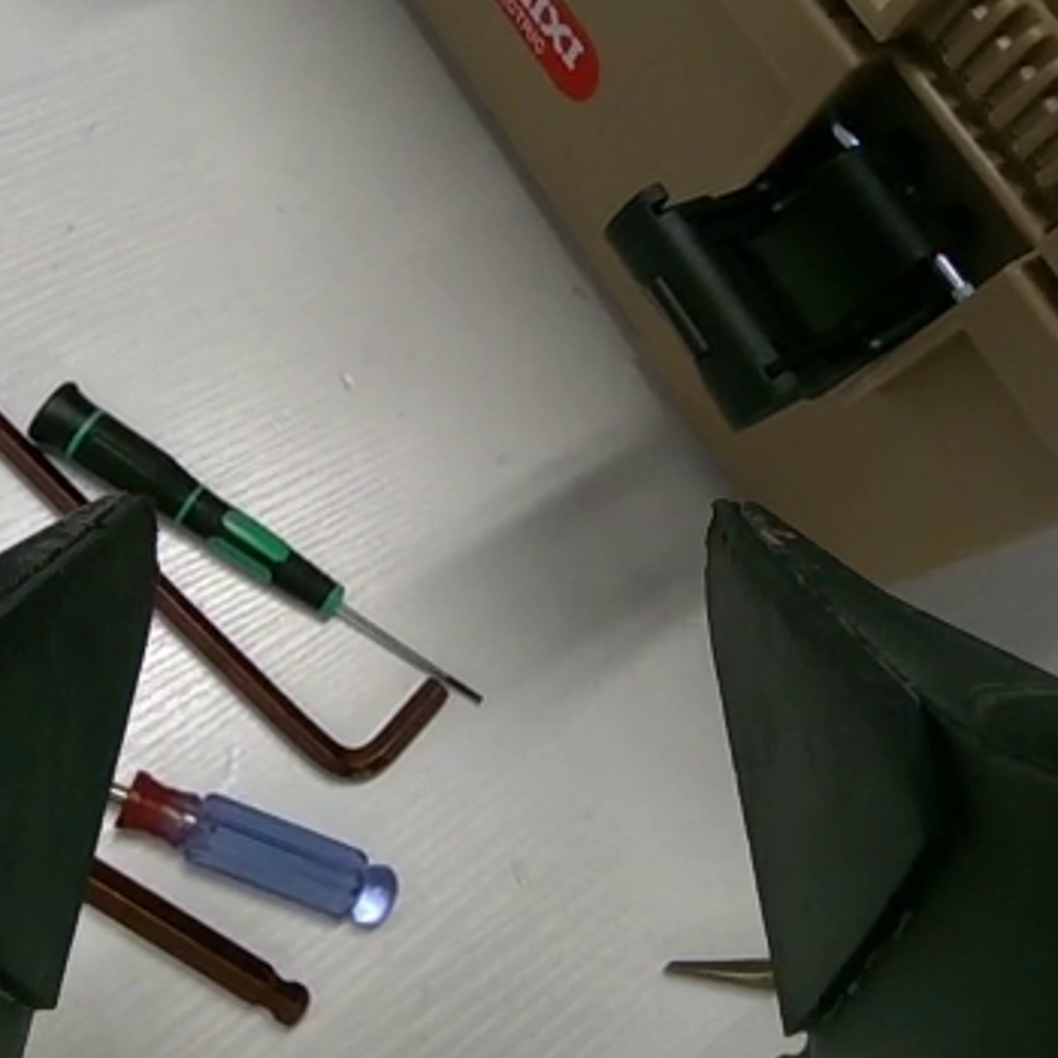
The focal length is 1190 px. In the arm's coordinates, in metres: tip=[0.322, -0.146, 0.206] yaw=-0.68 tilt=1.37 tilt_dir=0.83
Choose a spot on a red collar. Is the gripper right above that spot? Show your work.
Red collar: pixel (155, 808)
Spot straight below the gripper: (240, 776)
Gap right in the image ≈ -0.022 m
Gap up in the image ≈ -0.011 m
Image right, in the arm's axes = (cos(yaw), sin(yaw)) = (cos(-0.68), sin(-0.68)) = (0.778, -0.629)
Image up, in the arm's axes = (-sin(yaw), cos(yaw)) = (0.629, 0.778)
Move = gap right × image right + gap up × image up = -0.022 × (0.778, -0.629) + (-0.011) × (0.629, 0.778) = (-0.024, 0.005) m
Target = tip + move = (0.322, -0.146) + (-0.024, 0.005) = (0.298, -0.141) m
Length of the move = √((-0.024)² + 0.005²) = 0.025 m
Lined up (within 0.02 m)? 0.025 ≥ 0.02, so no
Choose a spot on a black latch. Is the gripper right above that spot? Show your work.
Black latch: pixel (778, 276)
Spot straight below the gripper: (240, 776)
Gap right in the image ≈ 0.085 m
Gap up in the image ≈ 0.081 m
Image right, in the arm's axes = (cos(yaw), sin(yaw)) = (cos(-0.68), sin(-0.68)) = (0.778, -0.629)
Image up, in the arm's axes = (-sin(yaw), cos(yaw)) = (0.629, 0.778)
Move = gap right × image right + gap up × image up = 0.085 × (0.778, -0.629) + 0.081 × (0.629, 0.778) = (0.117, 0.010) m
Target = tip + move = (0.322, -0.146) + (0.117, 0.010) = (0.439, -0.136) m
Length of the move = √(0.117² + 0.010²) = 0.117 m
Lined up (within 0.02 m)? 0.117 ≥ 0.02, so no
